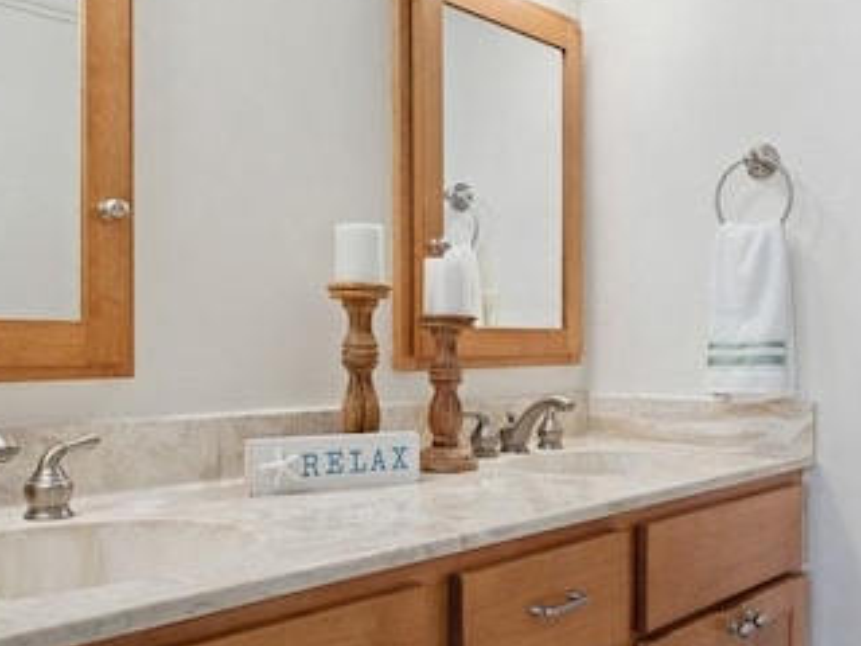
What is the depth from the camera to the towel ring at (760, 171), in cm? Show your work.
Opposite edges: (770, 143), (718, 224)
Physical size across the view: about 19.8 cm
Size in the image = sqrt((770 - 718)^2 + (224 - 143)^2) = 96 px
Focal length: about 920 px
Distance from the camera = focal length * physical size / size in the image = 920 * 19.8 / 96 = 189.8 cm
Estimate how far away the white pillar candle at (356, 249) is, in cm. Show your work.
Opposite edges: (359, 222), (359, 284)
Physical size across the view: about 10.1 cm
Size in the image = 284 - 222 = 62 px
Distance from the camera = focal length * physical size / size in the image = 920 * 10.1 / 62 = 149.9 cm
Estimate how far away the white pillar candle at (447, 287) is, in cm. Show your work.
Opposite edges: (452, 248), (452, 317)
Physical size across the view: about 12.2 cm
Size in the image = 317 - 248 = 69 px
Distance from the camera = focal length * physical size / size in the image = 920 * 12.2 / 69 = 162.7 cm
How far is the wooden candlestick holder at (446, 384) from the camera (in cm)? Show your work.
Opposite edges: (449, 316), (448, 473)
Physical size across the view: about 28.1 cm
Size in the image = sqrt((449 - 448)^2 + (473 - 316)^2) = 157 px
Distance from the camera = focal length * physical size / size in the image = 920 * 28.1 / 157 = 164.7 cm
